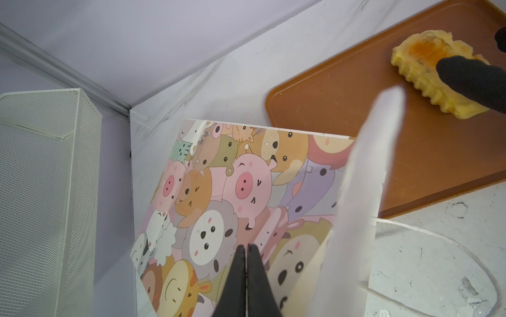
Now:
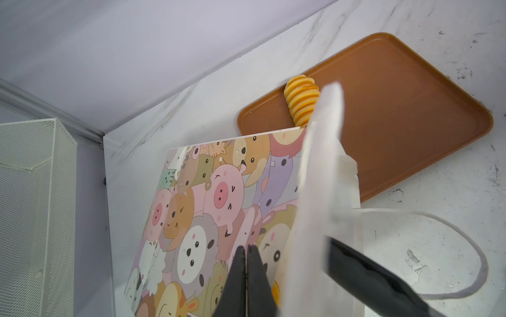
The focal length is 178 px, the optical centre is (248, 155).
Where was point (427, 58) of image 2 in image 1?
out of view
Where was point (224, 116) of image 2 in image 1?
[251, 96]
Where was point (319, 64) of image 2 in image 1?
[372, 38]
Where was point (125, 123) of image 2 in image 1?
[150, 97]
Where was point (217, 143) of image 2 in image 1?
[244, 128]
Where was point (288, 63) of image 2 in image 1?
[331, 36]
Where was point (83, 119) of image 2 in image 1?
[111, 90]
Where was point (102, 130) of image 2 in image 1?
[129, 103]
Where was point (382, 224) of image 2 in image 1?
[432, 241]
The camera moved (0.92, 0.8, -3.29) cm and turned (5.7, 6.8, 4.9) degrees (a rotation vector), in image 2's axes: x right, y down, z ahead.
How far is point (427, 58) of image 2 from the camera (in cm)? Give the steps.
Same point in image 1: out of view, so can't triangulate
Estimated depth ≈ 36.0 cm
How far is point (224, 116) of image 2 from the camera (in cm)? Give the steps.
Same point in image 1: (251, 96)
Lens distortion: small
Without the rotation = (251, 96) rotated by (-5.7, -6.8, -4.9) degrees = (226, 116)
Shift in x = 226 - 224 = 2 px, too small to triangulate
Estimated depth ≈ 43.0 cm
